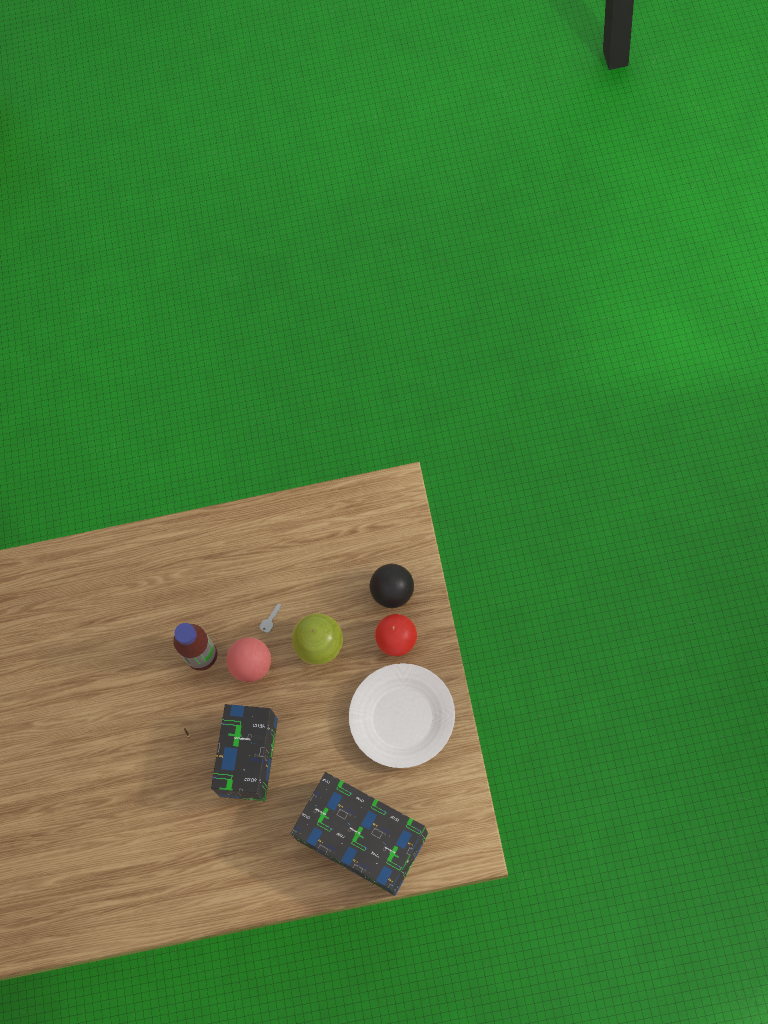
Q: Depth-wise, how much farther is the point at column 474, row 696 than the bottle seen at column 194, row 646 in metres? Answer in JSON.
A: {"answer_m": 0.70}
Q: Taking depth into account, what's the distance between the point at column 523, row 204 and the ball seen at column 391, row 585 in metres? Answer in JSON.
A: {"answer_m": 1.39}
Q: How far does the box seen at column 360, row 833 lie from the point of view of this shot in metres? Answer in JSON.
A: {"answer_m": 1.99}
